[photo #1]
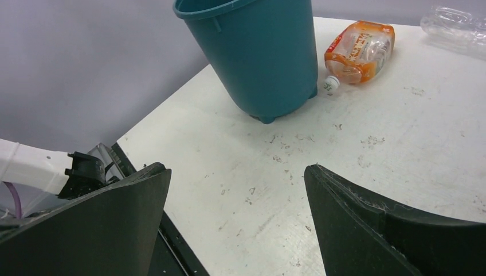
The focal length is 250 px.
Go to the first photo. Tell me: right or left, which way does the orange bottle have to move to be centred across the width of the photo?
left
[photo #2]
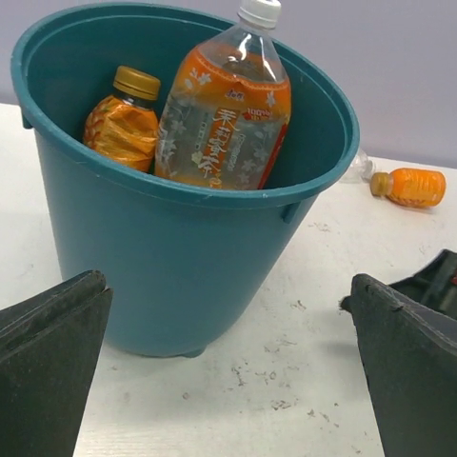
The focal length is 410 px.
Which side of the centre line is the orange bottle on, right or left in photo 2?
right
